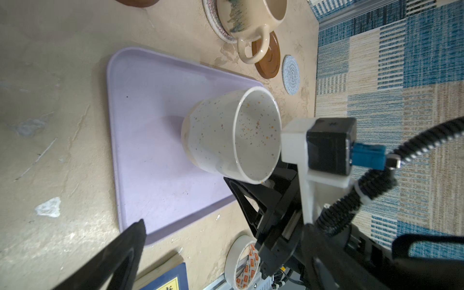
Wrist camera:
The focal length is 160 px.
If the end effector should aim straight at the speckled white ceramic mug, what in-plane move is needed? -> Right by 4 millimetres, then up by 28 millimetres
How far is the lilac plastic tray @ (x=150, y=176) from the end effector fingertips? -> About 147 millimetres
How far forward is the speckled white ceramic mug, measured from the fingertips along where the gripper points? -> About 67 millimetres
